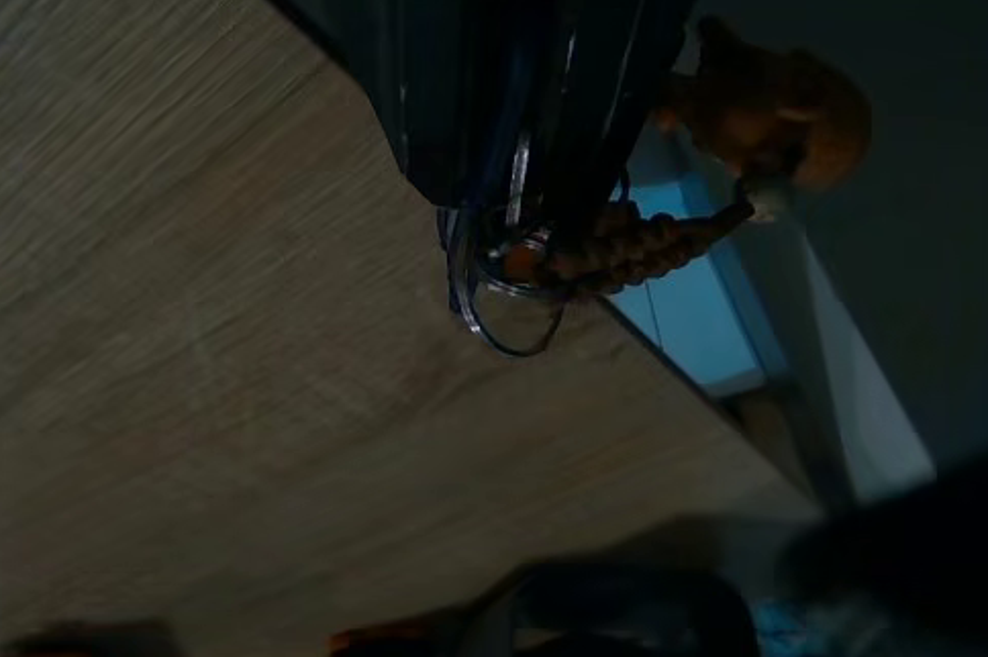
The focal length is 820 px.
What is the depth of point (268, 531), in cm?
33.3
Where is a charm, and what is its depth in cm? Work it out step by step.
Pixel: (772, 117)
Opposite edges: (697, 70), (858, 163)
Size in pixels = sqrt((858 - 697)^2 + (163 - 70)^2) = 186 px
Real size: about 2.2 cm
Depth = focal length * real size / size in pixels = 820 * 2.2 / 186 = 9.7 cm
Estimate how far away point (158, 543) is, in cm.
33.0
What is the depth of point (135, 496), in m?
0.30
